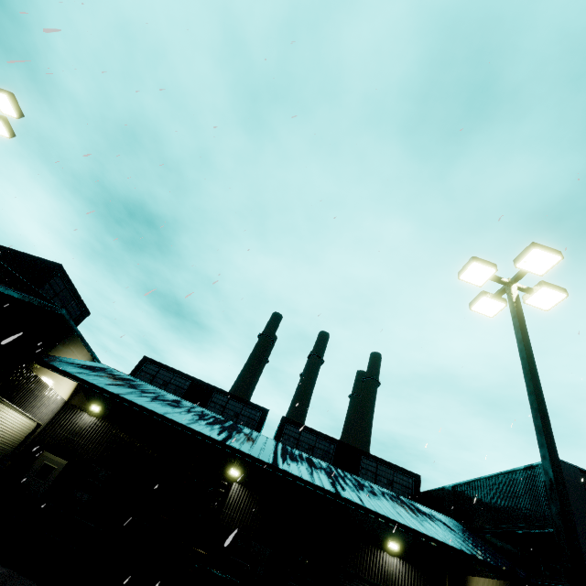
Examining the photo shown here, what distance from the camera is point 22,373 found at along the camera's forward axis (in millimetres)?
14109

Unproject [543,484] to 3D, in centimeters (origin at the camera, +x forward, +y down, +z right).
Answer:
(1333, 873, 1139)

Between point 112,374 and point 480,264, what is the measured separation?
754 inches

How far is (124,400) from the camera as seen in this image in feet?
41.7

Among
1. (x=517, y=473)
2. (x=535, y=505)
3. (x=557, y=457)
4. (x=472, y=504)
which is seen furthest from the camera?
(x=472, y=504)

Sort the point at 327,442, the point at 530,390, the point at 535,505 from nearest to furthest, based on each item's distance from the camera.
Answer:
the point at 530,390 < the point at 535,505 < the point at 327,442

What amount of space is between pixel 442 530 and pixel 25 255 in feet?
87.1

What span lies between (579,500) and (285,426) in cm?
1591

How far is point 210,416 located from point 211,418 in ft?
2.22

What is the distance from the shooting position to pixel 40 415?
16.2 meters

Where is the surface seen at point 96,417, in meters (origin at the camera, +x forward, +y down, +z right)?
(17.52, 7.42, -11.74)

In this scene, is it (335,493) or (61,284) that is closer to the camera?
(335,493)

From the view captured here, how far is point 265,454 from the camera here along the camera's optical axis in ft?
44.4

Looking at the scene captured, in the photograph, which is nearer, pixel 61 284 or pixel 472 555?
pixel 472 555

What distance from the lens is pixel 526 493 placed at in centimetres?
1398

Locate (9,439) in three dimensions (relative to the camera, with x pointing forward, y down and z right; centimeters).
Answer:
(1508, 756, -1458)

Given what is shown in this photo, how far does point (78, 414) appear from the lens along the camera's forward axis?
57.3ft

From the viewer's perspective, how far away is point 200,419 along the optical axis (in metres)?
15.1

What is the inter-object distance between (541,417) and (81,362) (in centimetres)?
2051

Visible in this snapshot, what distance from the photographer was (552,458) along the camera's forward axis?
4.79 metres

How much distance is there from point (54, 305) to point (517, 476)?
2518 cm

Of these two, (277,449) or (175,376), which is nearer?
(277,449)

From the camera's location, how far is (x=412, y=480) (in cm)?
2120
